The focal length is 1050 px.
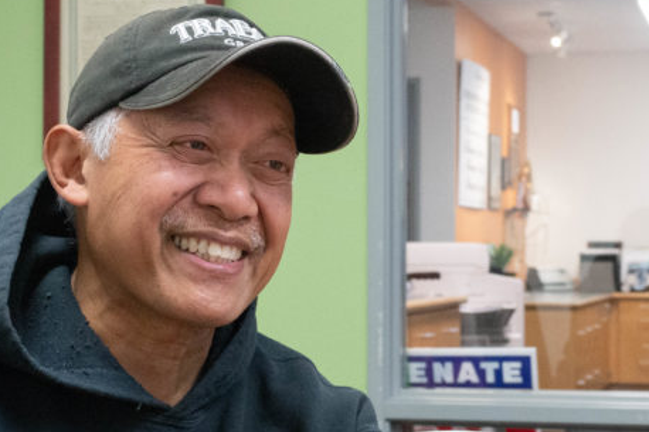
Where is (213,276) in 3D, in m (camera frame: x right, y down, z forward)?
(-0.11, 0.06, 1.07)

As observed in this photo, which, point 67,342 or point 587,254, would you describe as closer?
point 67,342

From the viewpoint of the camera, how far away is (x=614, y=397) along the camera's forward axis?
2544mm

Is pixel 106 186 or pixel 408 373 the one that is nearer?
pixel 106 186

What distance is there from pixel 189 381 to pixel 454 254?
5.97 feet

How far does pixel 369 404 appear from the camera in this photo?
125 centimetres

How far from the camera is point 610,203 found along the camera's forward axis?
293 cm

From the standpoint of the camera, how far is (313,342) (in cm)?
268

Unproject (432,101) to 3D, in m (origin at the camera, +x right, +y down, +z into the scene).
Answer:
(0.31, -0.32, 2.97)

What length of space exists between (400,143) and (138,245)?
5.57 feet

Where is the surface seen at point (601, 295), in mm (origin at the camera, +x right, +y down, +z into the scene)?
(856, 244, 3184)

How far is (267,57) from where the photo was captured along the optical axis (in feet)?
3.42

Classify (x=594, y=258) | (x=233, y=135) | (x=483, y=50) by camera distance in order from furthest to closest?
(x=483, y=50)
(x=594, y=258)
(x=233, y=135)

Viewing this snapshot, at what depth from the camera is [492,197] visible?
10.9 feet

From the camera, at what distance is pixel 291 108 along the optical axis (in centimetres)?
112

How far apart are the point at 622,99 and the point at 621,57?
15 centimetres

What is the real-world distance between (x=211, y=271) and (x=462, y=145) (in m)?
2.19

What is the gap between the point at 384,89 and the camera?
2637mm

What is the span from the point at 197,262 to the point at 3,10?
82.7 inches

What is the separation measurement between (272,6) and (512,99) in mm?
1059

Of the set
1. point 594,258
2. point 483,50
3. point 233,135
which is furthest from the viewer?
point 483,50

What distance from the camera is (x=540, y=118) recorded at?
3.34 meters

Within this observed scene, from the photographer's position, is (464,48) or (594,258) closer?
(594,258)
